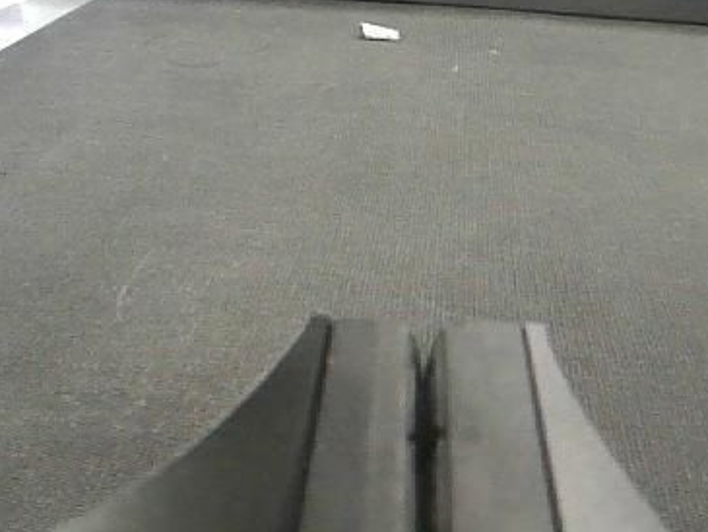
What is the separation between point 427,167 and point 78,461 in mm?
298

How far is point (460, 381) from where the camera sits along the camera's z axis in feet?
0.324

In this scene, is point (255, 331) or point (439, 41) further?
point (439, 41)

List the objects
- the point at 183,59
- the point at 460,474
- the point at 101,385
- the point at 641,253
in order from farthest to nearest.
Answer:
1. the point at 183,59
2. the point at 641,253
3. the point at 101,385
4. the point at 460,474

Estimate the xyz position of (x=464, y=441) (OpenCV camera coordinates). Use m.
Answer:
(0.010, 0.016, 0.090)

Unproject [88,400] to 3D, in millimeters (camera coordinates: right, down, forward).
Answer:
(-92, 46, 347)

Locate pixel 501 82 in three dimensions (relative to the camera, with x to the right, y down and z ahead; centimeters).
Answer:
(11.3, -14.1, 72.0)

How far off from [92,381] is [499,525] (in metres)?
0.299

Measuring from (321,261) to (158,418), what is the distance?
0.432 ft

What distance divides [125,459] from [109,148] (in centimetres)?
29.2

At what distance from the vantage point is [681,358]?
1.257 feet

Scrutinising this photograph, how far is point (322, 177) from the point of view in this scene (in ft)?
1.772

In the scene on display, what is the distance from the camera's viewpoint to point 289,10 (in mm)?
898

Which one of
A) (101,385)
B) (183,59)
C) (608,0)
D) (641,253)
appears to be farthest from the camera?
(608,0)

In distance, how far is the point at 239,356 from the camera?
375 millimetres

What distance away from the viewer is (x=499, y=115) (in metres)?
0.653

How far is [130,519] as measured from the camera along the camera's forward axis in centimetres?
7.8

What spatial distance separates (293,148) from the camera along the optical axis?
1.905 feet

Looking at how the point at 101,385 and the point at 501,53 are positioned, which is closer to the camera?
the point at 101,385

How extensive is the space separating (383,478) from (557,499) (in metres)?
0.015

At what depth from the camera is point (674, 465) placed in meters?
0.323

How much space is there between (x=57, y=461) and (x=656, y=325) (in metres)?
0.242

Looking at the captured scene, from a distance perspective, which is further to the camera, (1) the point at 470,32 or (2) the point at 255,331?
(1) the point at 470,32
